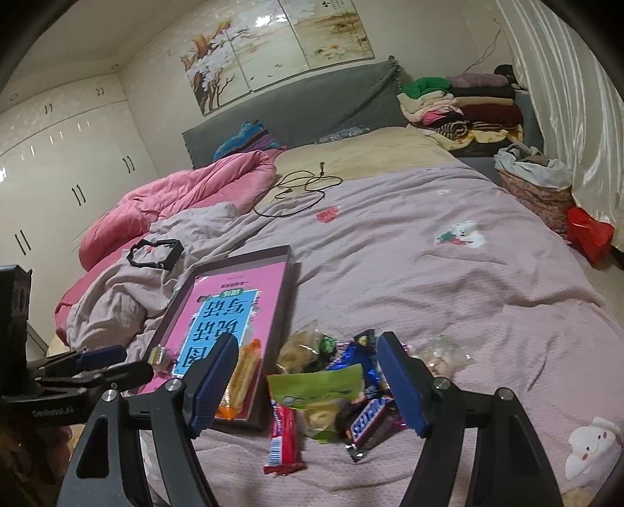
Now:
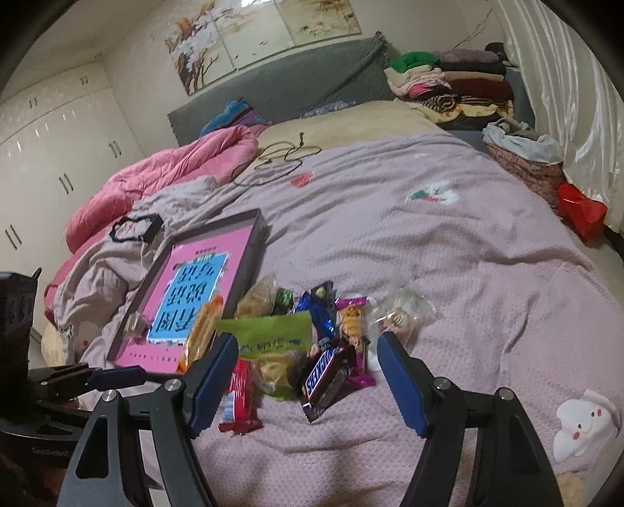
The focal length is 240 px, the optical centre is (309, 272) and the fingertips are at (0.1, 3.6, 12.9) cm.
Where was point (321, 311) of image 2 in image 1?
[365, 359]
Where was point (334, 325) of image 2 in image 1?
[377, 372]
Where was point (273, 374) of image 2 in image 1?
[322, 421]
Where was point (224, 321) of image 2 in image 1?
[275, 376]
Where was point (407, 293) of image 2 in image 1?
[446, 342]
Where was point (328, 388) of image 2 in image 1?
[375, 433]
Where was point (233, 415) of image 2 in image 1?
[280, 459]
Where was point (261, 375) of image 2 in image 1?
[308, 422]
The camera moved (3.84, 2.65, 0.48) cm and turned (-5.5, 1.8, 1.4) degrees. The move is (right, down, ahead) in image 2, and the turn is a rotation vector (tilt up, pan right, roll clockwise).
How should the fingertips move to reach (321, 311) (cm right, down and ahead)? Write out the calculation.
Same point in image 1: (365, 359)
Lens distortion: too large to triangulate
Estimated depth ≈ 21.9 cm
Right of the camera = (x - centre x) · depth / focal length = (321 - 309) · 21.9 / 240 = 1.1 cm
Down from the camera = (y - centre y) · depth / focal length = (311 - 272) · 21.9 / 240 = 3.6 cm
From the fingertips = (right, down, depth) - fingertips = (1.1, 3.6, 21.9) - (0.1, 3.6, 12.9) = (1.0, 0.0, 9.0) cm
If I closed now, would that point be between the fingertips? no
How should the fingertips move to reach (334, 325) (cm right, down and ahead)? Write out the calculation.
Same point in image 1: (377, 372)
Lens distortion: too large to triangulate
Estimated depth ≈ 21.4 cm
Right of the camera = (x - centre x) · depth / focal length = (334 - 309) · 21.4 / 240 = 2.2 cm
Down from the camera = (y - centre y) · depth / focal length = (325 - 272) · 21.4 / 240 = 4.7 cm
From the fingertips = (right, down, depth) - fingertips = (2.2, 4.7, 21.4) - (0.1, 3.6, 12.9) = (2.1, 1.1, 8.5) cm
If I closed now, would that point be between the fingertips? no
